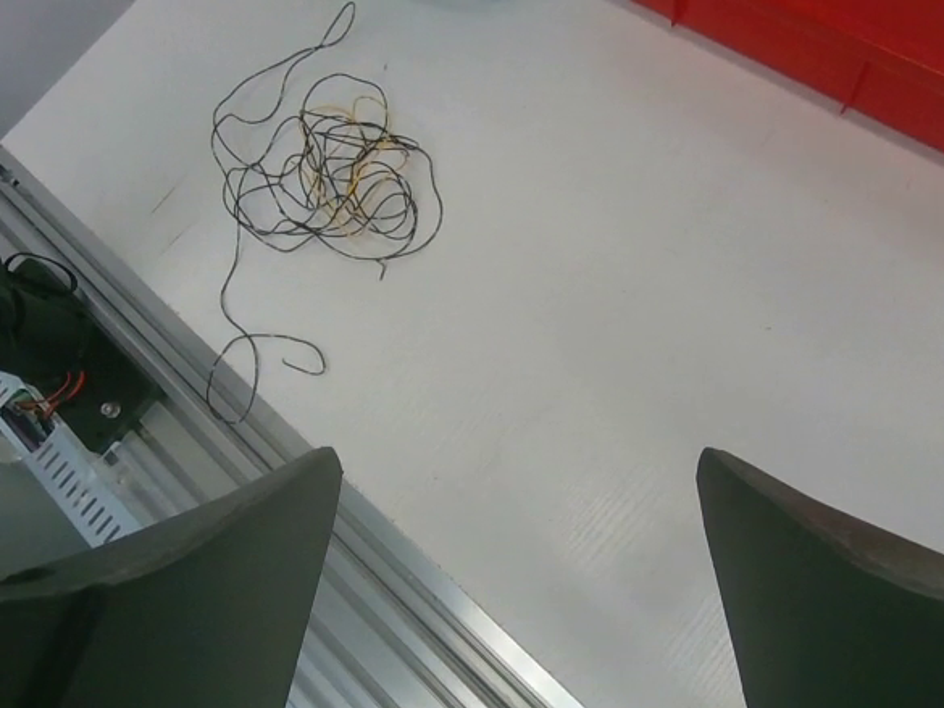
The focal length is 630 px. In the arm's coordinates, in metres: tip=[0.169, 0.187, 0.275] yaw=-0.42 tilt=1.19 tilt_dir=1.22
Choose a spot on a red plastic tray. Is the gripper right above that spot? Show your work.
Red plastic tray: at (938, 68)
Spot straight below the gripper: (591, 541)
Offset right in the image ≈ 0.217 m
Offset up in the image ≈ 0.257 m
Image right, in the arm's axes = (cos(yaw), sin(yaw)) = (cos(-0.42), sin(-0.42)) = (0.913, -0.408)
Image up, in the arm's axes = (-sin(yaw), cos(yaw)) = (0.408, 0.913)
Move = offset right * image right + offset up * image up = 0.217 * (0.913, -0.408) + 0.257 * (0.408, 0.913) = (0.303, 0.146) m
Target = tip + move = (0.169, 0.187) + (0.303, 0.146) = (0.472, 0.333) m
Distance to move = sqrt(0.303^2 + 0.146^2) = 0.336 m
Lined up (within 0.02 m)? 0.336 >= 0.02, so no
